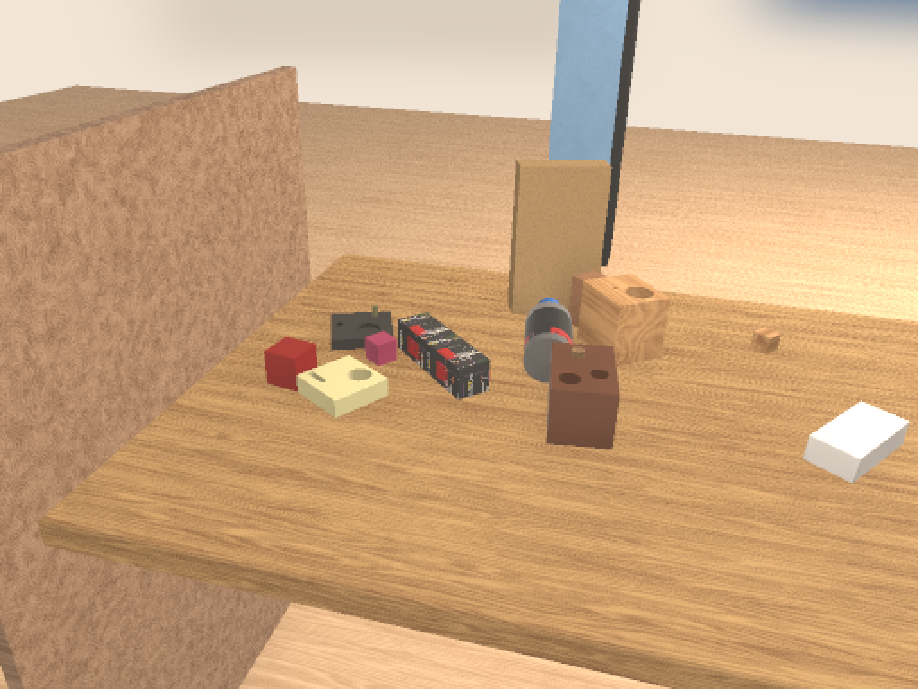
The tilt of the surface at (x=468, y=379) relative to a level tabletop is 90°.
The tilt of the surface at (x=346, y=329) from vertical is 90°.
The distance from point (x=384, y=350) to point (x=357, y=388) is 10 cm.
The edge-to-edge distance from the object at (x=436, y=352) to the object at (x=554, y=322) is 4 cm.
